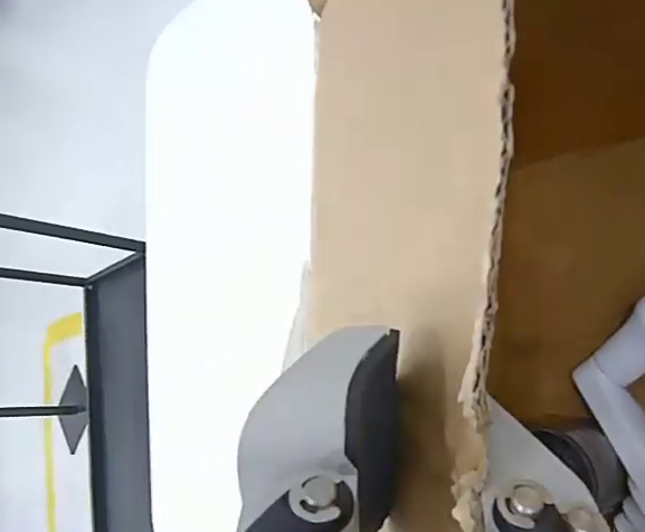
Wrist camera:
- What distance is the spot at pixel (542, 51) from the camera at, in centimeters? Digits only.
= 21.7
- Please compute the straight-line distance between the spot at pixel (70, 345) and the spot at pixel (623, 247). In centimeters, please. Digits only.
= 250.0
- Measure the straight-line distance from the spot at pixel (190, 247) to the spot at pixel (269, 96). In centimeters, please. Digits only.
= 16.8
